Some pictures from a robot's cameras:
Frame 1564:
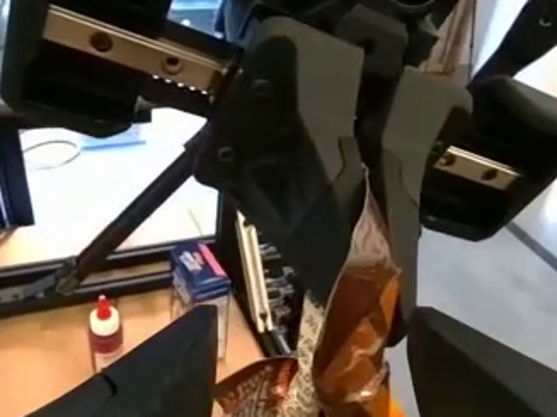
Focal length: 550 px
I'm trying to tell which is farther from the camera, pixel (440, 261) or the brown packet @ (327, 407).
pixel (440, 261)
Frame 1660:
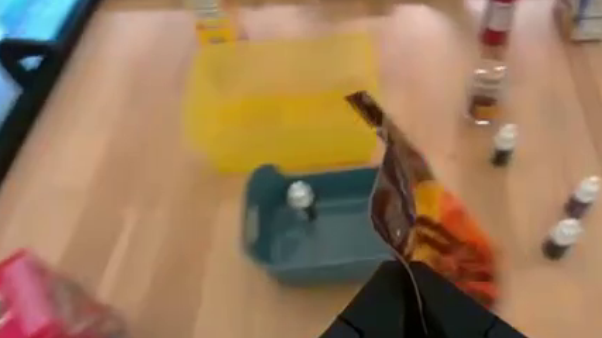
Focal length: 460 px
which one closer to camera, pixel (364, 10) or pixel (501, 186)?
pixel (501, 186)
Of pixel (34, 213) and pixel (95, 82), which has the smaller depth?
pixel (34, 213)
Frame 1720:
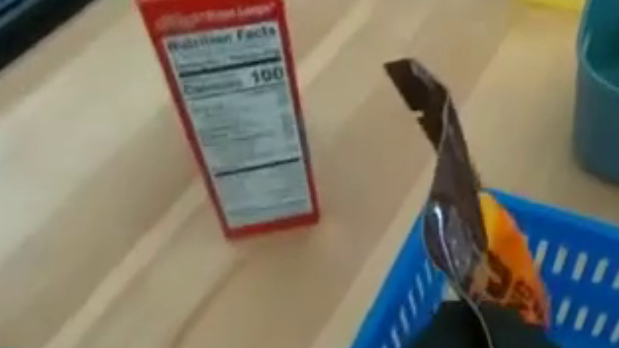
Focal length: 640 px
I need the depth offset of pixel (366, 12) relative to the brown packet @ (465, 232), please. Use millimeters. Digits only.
288
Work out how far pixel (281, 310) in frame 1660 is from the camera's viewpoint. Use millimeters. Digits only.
385
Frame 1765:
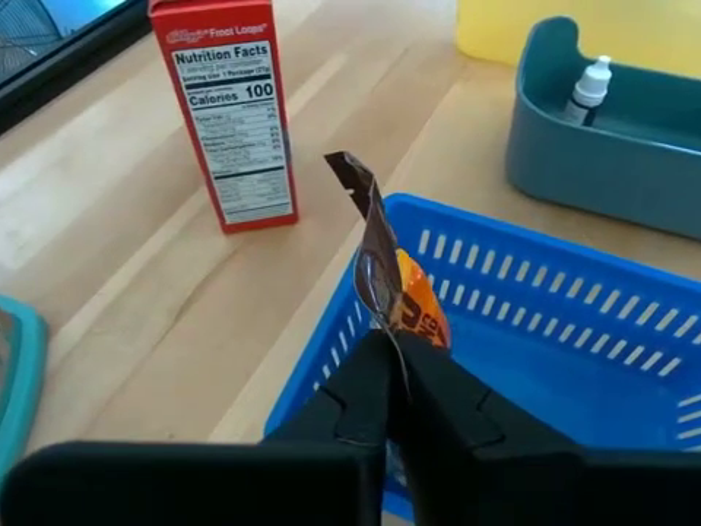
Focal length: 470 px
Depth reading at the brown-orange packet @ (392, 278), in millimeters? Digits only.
107
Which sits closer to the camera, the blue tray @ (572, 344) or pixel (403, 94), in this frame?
blue tray @ (572, 344)
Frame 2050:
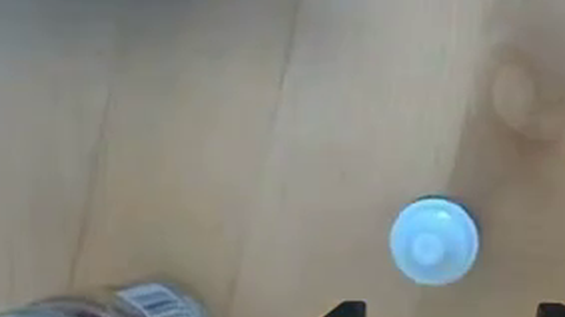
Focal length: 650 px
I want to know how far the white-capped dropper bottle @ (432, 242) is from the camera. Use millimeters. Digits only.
124
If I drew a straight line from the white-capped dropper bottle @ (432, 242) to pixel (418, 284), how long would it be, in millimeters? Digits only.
37
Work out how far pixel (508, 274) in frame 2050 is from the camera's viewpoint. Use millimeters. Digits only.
151
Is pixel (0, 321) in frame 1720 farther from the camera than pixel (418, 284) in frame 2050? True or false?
true
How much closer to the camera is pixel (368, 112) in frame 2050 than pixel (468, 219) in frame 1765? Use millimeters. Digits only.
27
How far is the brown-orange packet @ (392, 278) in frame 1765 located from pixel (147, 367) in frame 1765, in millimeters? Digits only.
155
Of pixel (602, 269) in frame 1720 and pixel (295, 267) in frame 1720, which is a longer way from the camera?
pixel (295, 267) in frame 1720
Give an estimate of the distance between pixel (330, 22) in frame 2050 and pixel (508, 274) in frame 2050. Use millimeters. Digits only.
78
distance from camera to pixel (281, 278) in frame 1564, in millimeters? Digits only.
770
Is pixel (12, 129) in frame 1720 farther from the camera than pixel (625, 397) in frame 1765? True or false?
true
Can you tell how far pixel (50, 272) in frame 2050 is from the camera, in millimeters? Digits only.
187
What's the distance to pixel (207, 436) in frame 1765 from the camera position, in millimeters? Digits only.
197
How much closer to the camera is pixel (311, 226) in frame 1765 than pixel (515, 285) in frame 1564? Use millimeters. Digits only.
2004
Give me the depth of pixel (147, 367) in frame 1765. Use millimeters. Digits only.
215
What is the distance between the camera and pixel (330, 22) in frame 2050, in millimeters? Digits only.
169
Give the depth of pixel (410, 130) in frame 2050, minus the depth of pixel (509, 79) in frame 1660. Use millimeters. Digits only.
-345
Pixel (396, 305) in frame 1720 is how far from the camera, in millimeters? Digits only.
197
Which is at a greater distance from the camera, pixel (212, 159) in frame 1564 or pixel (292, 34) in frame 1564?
pixel (212, 159) in frame 1564
